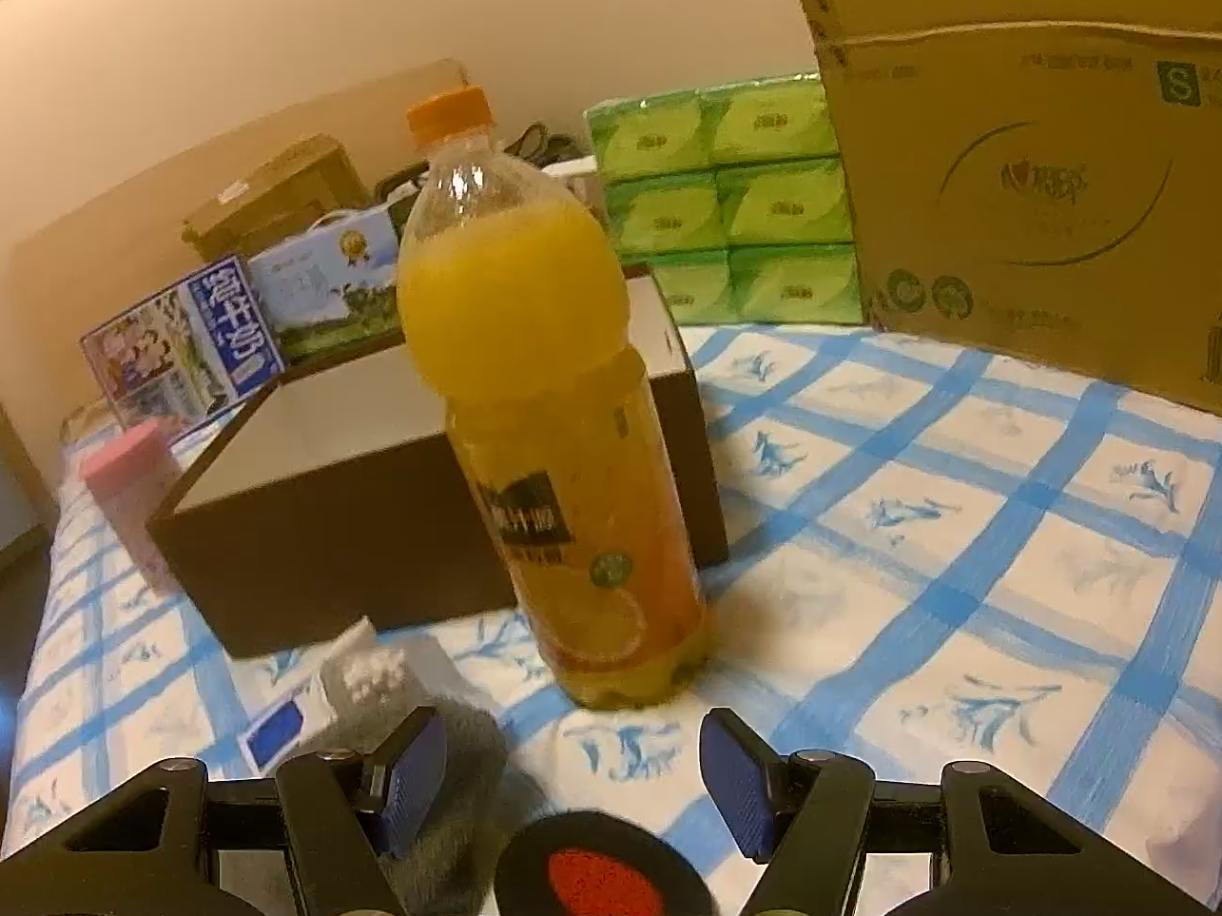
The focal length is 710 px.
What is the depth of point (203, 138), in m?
1.423
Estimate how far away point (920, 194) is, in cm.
47.6
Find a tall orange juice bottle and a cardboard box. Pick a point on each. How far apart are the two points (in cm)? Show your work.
Tall orange juice bottle: pixel (514, 296), depth ≈ 23.2 cm
Cardboard box: pixel (1062, 93), depth ≈ 31.6 cm
Gap in the image plane ≈ 41.2 cm
Depth gap = 31.6 - 23.2 = 8.4 cm
Distance = √(gap in the image plane² + depth gap²) = √(41.2² + 8.4²) = 42.0 cm
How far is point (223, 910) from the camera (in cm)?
5.5
